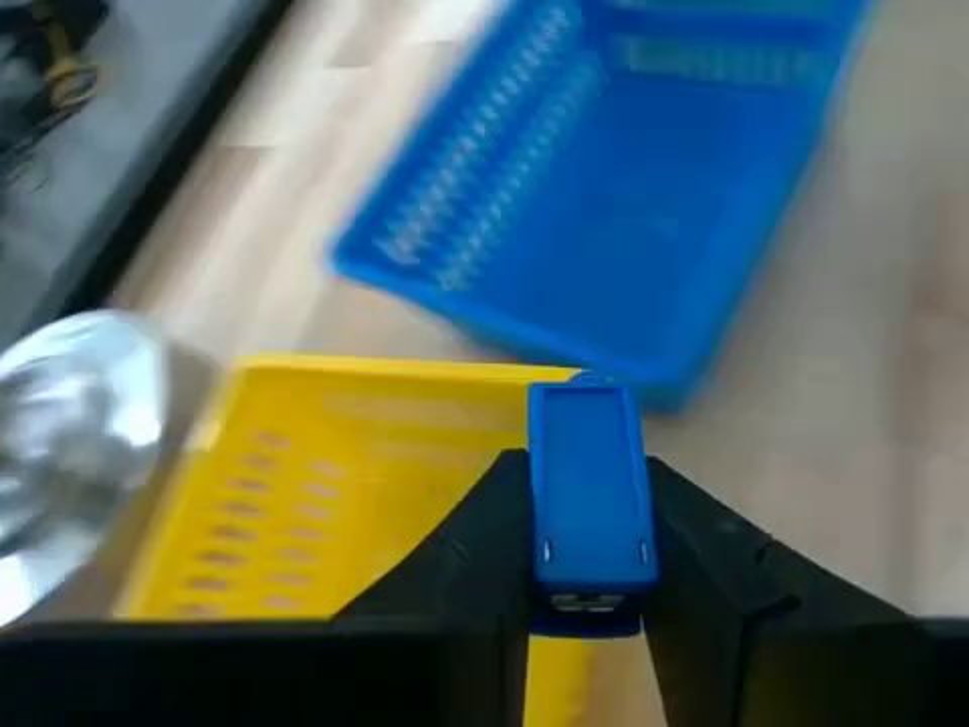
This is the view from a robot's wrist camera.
[request] If you stood opposite the camera facing the lens, which side is the yellow tray near (336, 485) on, left or right?
[reply] right
[request] If the robot grabbed at the view's centre and missed the yellow tray near (336, 485), which way should the next attempt move, right or left?
[reply] left
